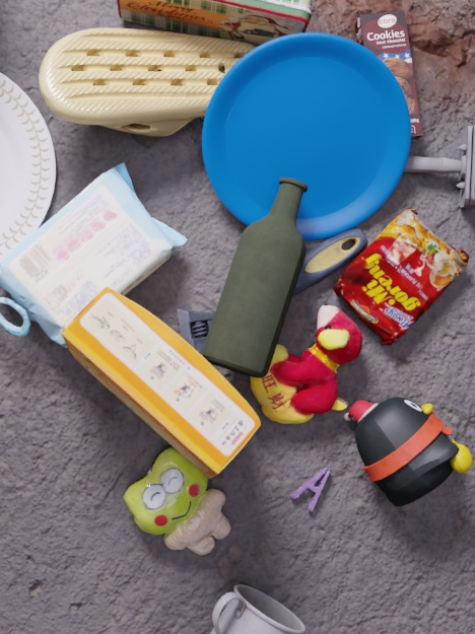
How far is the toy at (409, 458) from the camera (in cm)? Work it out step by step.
Edges: (357, 400), (414, 501)
Real size ≈ 12.1 cm
Apparent size = sqrt((414 - 357)^2 + (501 - 400)^2) = 116 px
Focal length ≈ 930 px
Depth = focal length * real size / apparent size = 930 * 12.1 / 116 = 97.0 cm
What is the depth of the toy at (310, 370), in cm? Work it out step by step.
Edges: (266, 416), (360, 331)
Real size ≈ 13.6 cm
Apparent size = sqrt((360 - 266)^2 + (416 - 331)^2) = 127 px
Depth = focal length * real size / apparent size = 930 * 13.6 / 127 = 99.6 cm
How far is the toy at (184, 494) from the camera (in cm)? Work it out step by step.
Edges: (135, 481), (210, 552)
Real size ≈ 10.8 cm
Apparent size = sqrt((210 - 135)^2 + (552 - 481)^2) = 103 px
Depth = focal length * real size / apparent size = 930 * 10.8 / 103 = 97.5 cm
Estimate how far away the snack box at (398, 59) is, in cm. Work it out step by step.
Edges: (394, 11), (413, 137)
Real size ≈ 14.2 cm
Apparent size = sqrt((413 - 394)^2 + (137 - 11)^2) = 127 px
Depth = focal length * real size / apparent size = 930 * 14.2 / 127 = 104.0 cm
